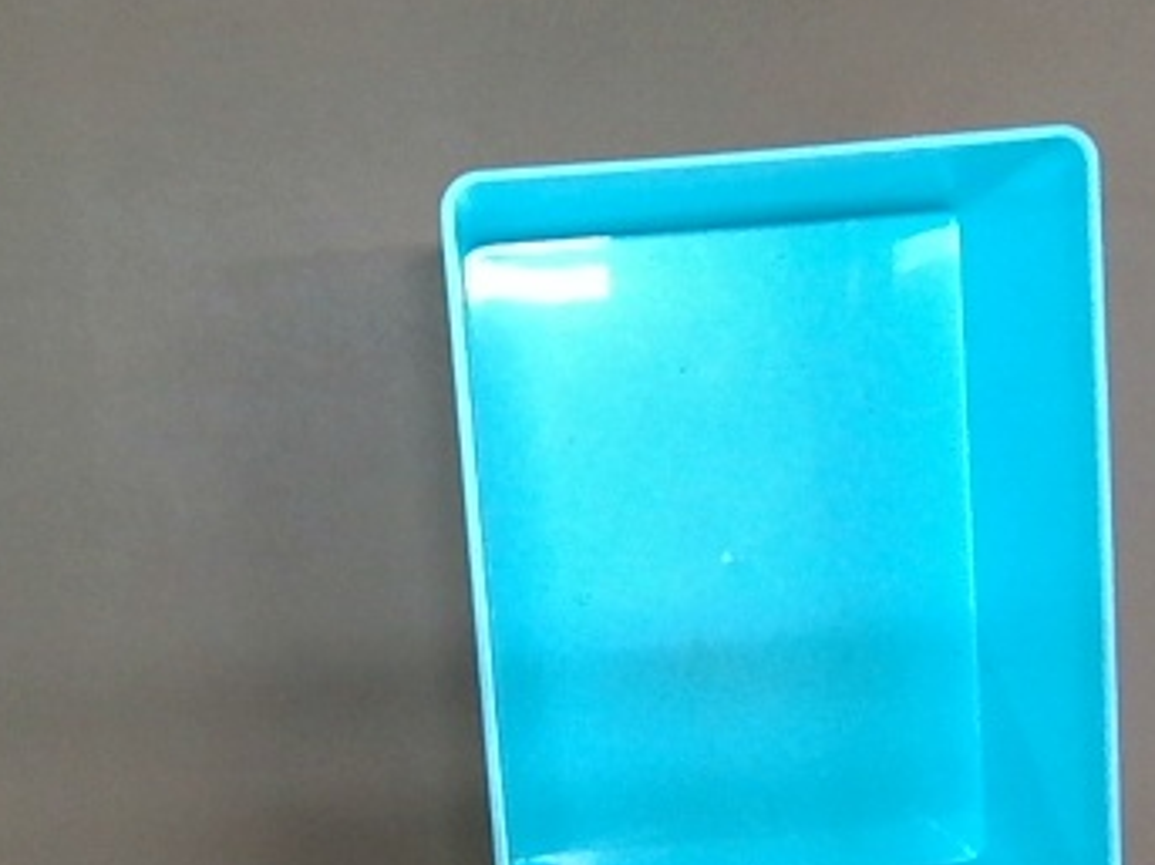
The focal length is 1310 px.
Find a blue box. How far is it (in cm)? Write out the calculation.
Pixel: (786, 445)
Endpoints: (476, 598), (1110, 547)
Span in the image = √((1110 − 476)² + (598 − 547)²) = 636 px
Actual span ≈ 25.6 cm
Distance = focal length × actual span / span in the image = 1310 × 25.6 / 636 = 52.7 cm
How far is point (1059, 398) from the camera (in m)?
0.51
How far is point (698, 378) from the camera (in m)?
0.58
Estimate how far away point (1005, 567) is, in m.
0.56
